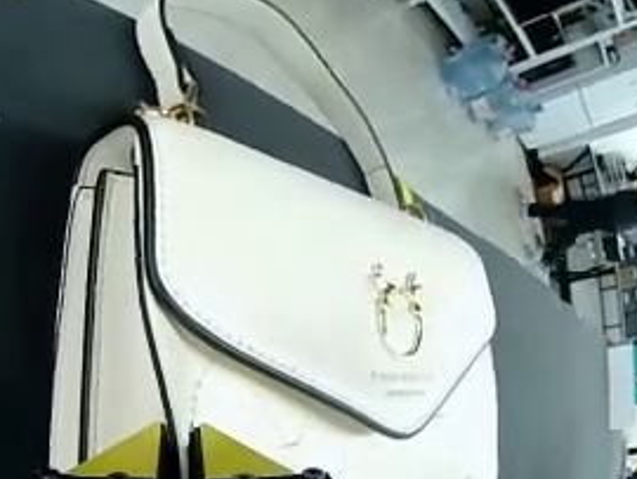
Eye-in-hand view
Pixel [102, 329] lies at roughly 0.117 metres from the camera.
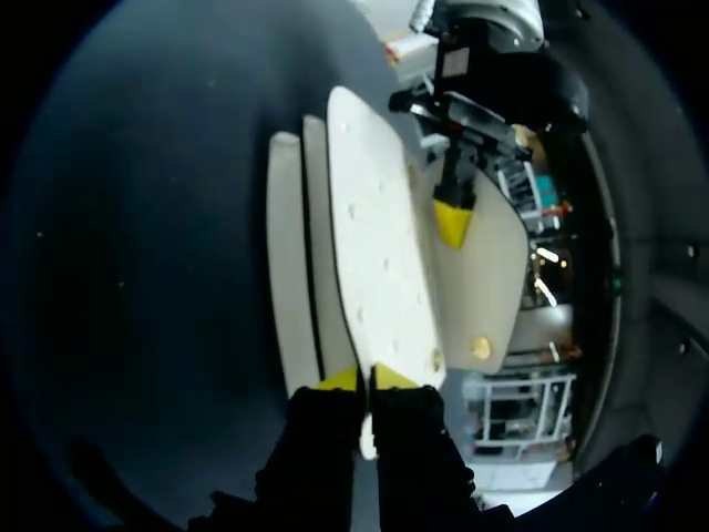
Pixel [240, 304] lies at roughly 0.109 metres from the camera.
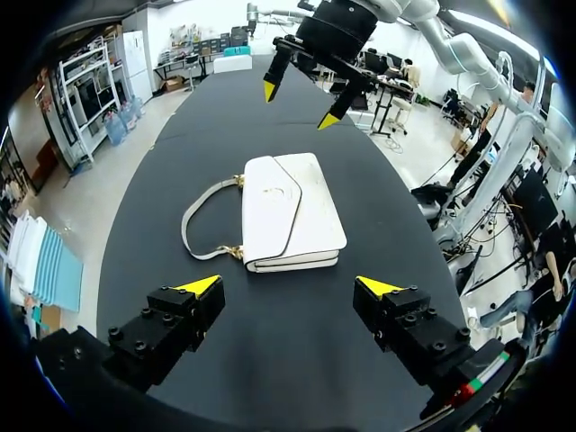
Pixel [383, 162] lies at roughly 0.459 metres from the camera.
